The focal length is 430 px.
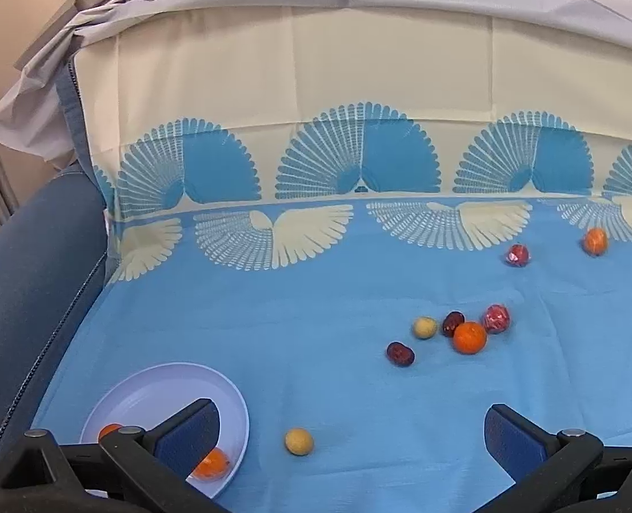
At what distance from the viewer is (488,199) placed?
0.697m

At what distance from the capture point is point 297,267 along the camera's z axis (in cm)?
63.2

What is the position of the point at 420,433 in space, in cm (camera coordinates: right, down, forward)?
(9.9, 16.9, 37.7)

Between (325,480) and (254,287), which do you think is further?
(254,287)

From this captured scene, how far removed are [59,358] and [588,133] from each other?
37.04 inches

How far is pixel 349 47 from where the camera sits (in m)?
0.627

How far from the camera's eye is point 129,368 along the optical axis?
20.02 inches

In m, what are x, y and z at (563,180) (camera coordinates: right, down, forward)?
(0.442, -0.149, 0.678)

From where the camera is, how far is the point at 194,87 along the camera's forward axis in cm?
66.4

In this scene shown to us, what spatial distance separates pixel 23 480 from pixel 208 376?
401mm

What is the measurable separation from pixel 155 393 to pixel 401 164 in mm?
515

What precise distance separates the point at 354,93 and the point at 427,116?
12.4 cm

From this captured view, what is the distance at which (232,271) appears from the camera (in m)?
0.649

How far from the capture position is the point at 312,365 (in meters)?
0.474

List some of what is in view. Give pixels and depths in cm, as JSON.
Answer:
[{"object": "lilac plate", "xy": [151, 389], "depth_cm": 46.1}, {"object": "pale yellow fruit", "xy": [298, 441], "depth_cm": 37.6}]

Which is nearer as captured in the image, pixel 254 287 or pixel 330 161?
pixel 254 287

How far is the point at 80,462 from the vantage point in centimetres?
7.7
